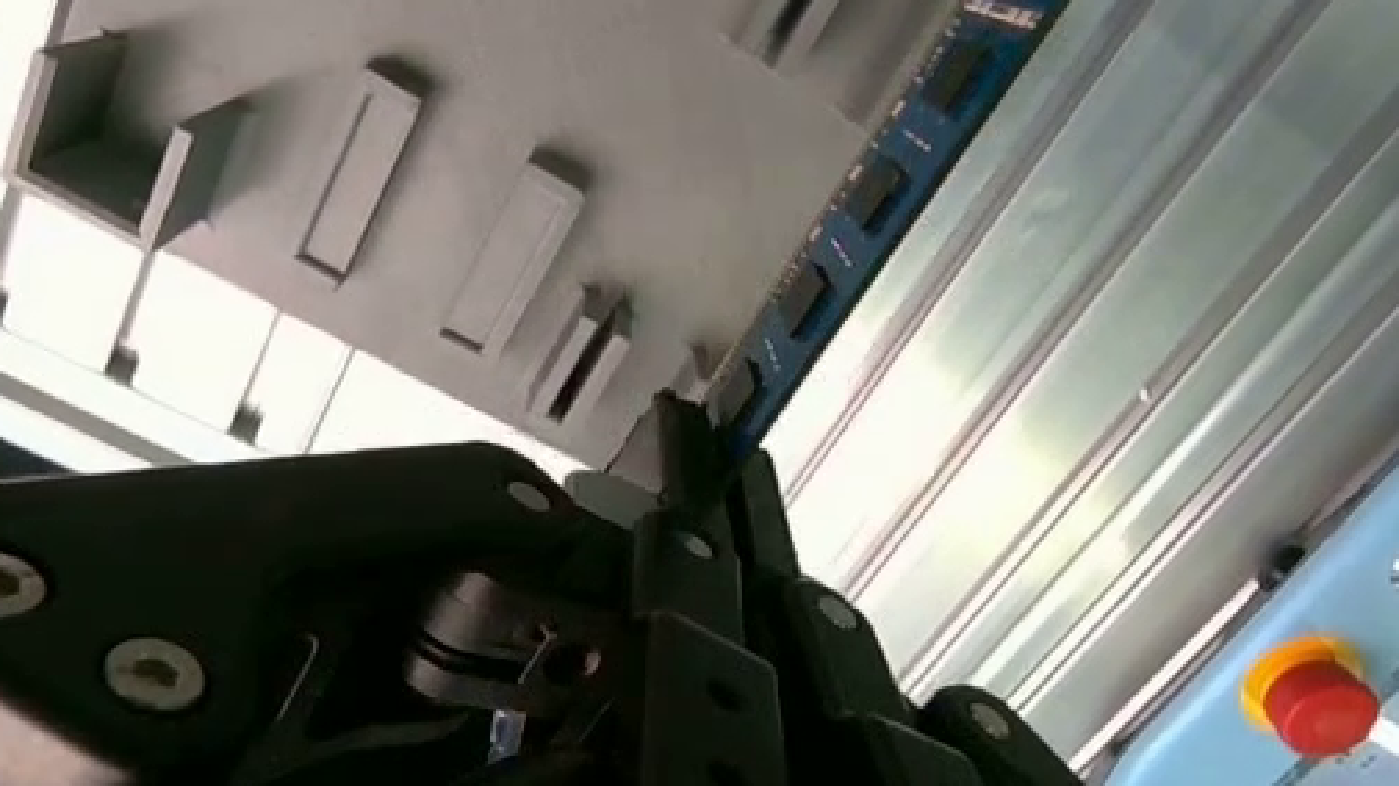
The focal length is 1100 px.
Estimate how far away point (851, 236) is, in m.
0.150
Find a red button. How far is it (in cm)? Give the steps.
Location: (1322, 709)
Edge pixels: (1285, 673), (1357, 746)
Size in the image = √((1357 - 1285)² + (746 - 673)²) = 103 px
True size ≈ 2.9 cm
Distance from the camera = focal length · true size / size in the image = 1100 · 2.9 / 103 = 31.0 cm
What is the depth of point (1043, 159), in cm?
29.7
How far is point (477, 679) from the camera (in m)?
0.117
